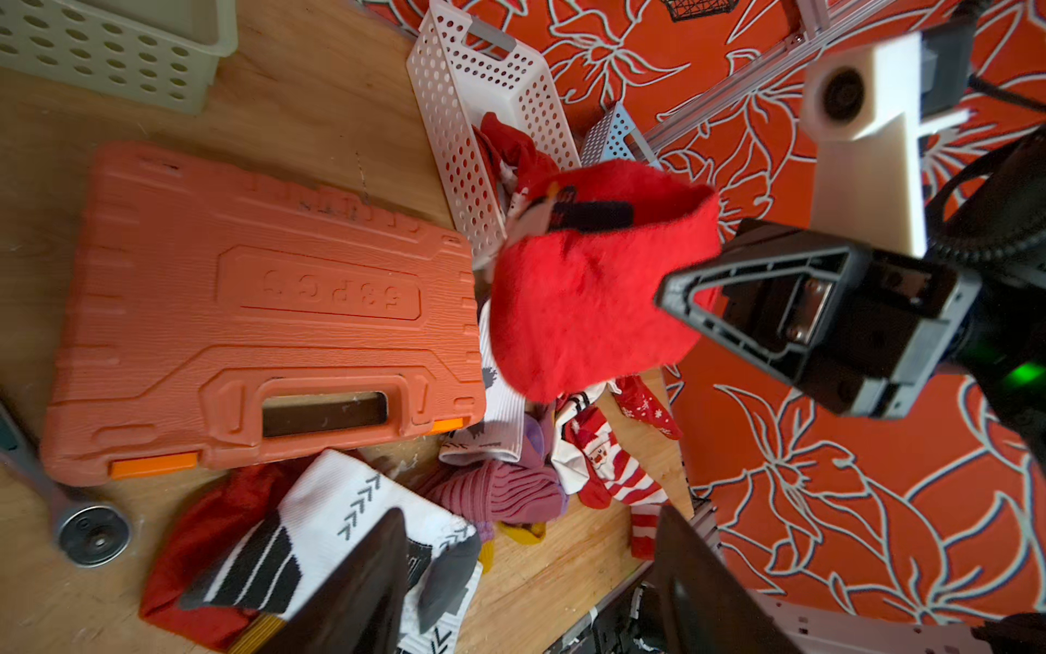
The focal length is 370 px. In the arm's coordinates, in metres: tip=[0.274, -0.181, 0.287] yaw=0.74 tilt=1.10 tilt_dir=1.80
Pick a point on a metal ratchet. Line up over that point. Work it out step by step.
Metal ratchet: at (92, 521)
Going straight down, the gripper lands at: (297, 505)
Offset right in the image ≈ -0.091 m
Offset up in the image ≈ -0.005 m
Image right, in the arm's axes = (cos(yaw), sin(yaw)) = (cos(0.74), sin(0.74)) = (0.738, 0.674)
Image up, in the arm's axes = (-sin(yaw), cos(yaw)) = (-0.674, 0.738)
Move = offset right × image right + offset up × image up = -0.091 × (0.738, 0.674) + (-0.005) × (-0.674, 0.738) = (-0.064, -0.065) m
New position = tip + move = (0.274, -0.181) + (-0.064, -0.065) = (0.210, -0.246) m
Length of the move = √((-0.064)² + (-0.065)²) = 0.091 m
Already lined up (within 0.02 m)? 0.091 ≥ 0.02, so no
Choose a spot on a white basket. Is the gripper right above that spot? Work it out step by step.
White basket: at (448, 103)
Going straight down, the gripper lands at: (297, 505)
Offset right in the image ≈ 0.060 m
Offset up in the image ≈ 0.385 m
Image right, in the arm's axes = (cos(yaw), sin(yaw)) = (cos(0.74), sin(0.74)) = (0.738, 0.674)
Image up, in the arm's axes = (-sin(yaw), cos(yaw)) = (-0.674, 0.738)
Move = offset right × image right + offset up × image up = 0.060 × (0.738, 0.674) + 0.385 × (-0.674, 0.738) = (-0.215, 0.325) m
New position = tip + move = (0.274, -0.181) + (-0.215, 0.325) = (0.059, 0.144) m
Length of the move = √((-0.215)² + 0.325²) = 0.390 m
Lined up (within 0.02 m)? 0.390 ≥ 0.02, so no
